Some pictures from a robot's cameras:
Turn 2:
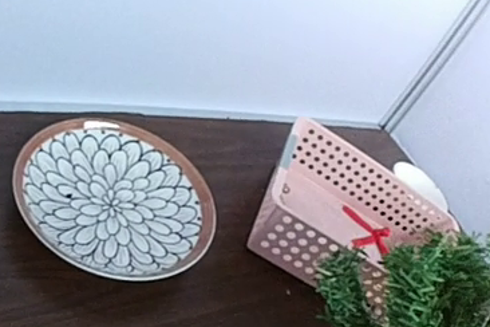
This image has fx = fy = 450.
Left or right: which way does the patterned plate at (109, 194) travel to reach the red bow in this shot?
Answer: right
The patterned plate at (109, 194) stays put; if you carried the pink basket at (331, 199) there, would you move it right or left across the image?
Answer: left
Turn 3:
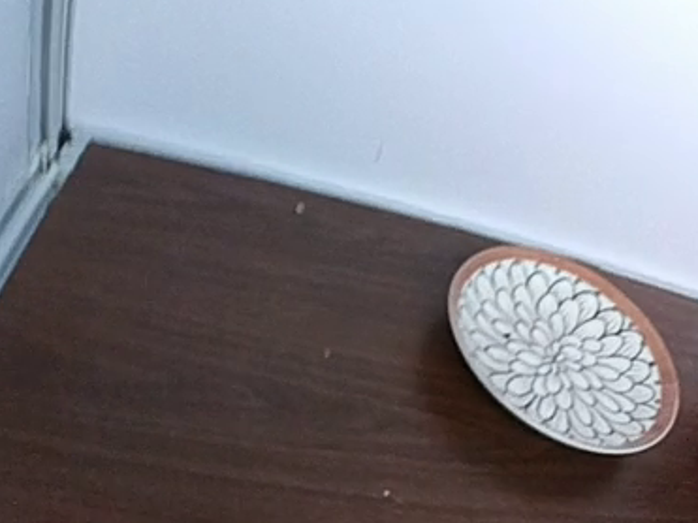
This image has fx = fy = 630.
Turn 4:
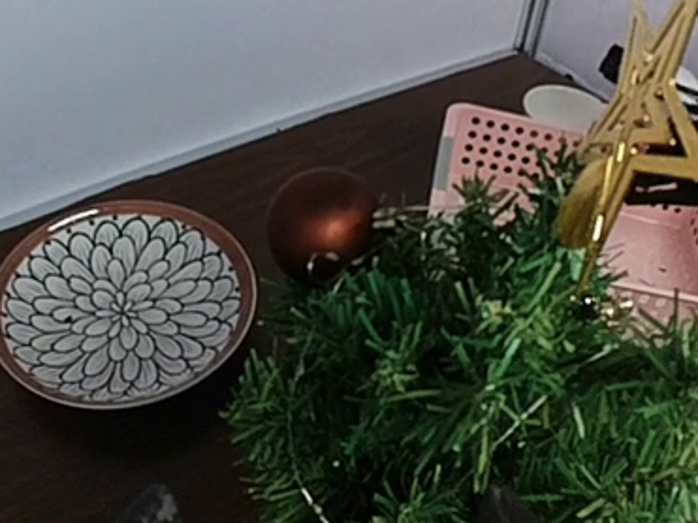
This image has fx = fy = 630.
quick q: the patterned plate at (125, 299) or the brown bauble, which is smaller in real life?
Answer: the brown bauble
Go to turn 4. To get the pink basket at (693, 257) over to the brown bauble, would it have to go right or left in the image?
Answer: left
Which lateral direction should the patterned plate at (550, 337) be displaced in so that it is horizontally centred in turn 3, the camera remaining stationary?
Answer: left
